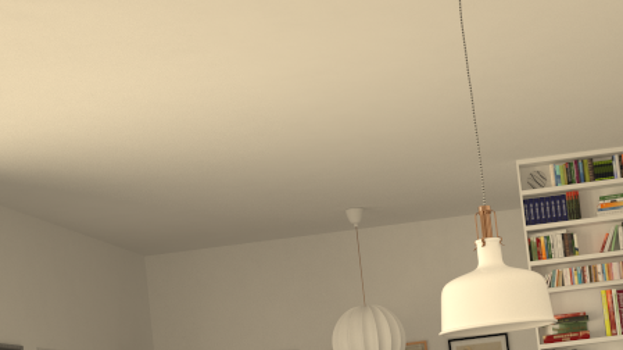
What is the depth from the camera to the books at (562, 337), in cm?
801.8
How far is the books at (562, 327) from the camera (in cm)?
803.1
